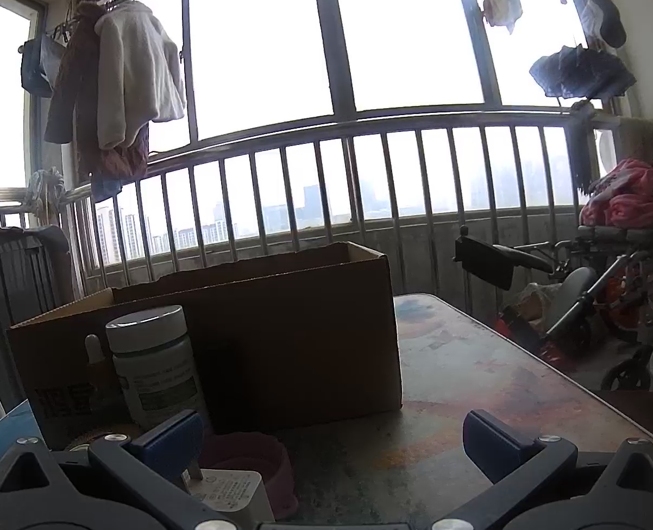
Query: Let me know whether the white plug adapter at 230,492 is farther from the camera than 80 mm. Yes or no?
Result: Yes
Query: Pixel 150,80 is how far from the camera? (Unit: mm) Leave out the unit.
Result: 1342
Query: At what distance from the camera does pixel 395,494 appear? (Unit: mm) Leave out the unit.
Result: 201
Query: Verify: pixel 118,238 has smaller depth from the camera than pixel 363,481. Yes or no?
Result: No
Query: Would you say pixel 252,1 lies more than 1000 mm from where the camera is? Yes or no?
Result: Yes
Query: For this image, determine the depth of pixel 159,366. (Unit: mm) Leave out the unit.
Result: 220
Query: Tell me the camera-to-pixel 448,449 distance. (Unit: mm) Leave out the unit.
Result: 234
